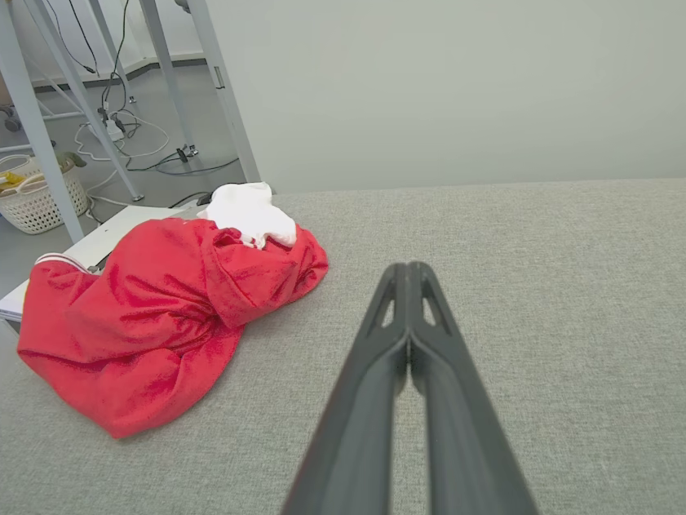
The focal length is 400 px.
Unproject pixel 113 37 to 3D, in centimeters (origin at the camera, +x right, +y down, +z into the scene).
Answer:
(-140.1, -134.9, 253.4)

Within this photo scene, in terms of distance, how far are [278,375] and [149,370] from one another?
0.078 meters

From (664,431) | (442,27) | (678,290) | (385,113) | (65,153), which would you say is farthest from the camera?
(65,153)

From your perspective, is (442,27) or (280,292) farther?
(442,27)

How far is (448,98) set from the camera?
596mm

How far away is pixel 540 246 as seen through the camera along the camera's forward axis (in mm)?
323

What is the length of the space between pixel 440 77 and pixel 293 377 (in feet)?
1.647

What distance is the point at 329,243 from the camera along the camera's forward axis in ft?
1.239

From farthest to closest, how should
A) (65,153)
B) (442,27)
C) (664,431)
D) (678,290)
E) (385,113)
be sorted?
(65,153), (385,113), (442,27), (678,290), (664,431)

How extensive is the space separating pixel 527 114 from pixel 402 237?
1.243 ft

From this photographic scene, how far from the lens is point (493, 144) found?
0.627 m

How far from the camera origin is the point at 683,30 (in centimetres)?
46.4

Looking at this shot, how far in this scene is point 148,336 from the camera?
264mm

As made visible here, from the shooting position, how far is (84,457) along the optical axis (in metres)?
0.257

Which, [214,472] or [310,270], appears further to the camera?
[310,270]

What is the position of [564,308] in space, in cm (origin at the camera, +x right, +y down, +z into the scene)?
(15.8, 3.6, 26.7)

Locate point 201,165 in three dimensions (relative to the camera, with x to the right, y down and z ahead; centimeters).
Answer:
(-52.4, -34.6, 154.1)

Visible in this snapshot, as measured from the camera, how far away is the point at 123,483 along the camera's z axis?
0.785 ft

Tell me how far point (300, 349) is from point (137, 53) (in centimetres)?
317.1

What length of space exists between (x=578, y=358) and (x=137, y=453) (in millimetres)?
277

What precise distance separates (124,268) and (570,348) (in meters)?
0.311

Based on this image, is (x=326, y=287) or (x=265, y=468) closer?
(x=265, y=468)

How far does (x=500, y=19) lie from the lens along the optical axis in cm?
51.3
